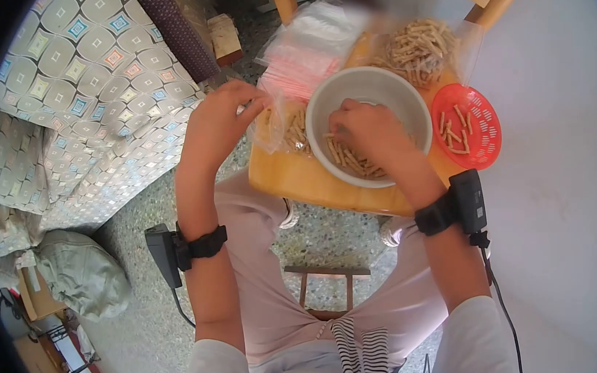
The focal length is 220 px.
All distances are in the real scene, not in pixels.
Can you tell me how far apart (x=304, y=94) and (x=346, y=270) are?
631 mm

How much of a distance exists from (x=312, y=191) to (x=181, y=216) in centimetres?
22.0

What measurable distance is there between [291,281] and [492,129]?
820 mm

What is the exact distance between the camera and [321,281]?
0.796 meters

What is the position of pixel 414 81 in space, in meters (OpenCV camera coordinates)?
(0.207, -0.195, 0.338)

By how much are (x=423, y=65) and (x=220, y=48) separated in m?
0.404

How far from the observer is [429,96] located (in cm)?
36.0

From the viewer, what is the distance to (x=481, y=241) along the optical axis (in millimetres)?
188

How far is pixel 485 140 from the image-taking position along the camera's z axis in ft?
1.062

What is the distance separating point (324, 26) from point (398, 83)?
7.91 inches

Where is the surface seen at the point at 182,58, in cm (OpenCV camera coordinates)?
(-22.8, -24.3, 33.5)

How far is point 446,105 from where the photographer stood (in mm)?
340

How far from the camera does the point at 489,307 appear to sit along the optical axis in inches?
6.21

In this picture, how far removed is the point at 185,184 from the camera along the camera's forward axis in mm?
225

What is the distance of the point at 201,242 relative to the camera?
22.9cm

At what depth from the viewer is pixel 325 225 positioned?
0.809 meters

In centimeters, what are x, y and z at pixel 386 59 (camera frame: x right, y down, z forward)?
(15.7, -23.9, 34.6)
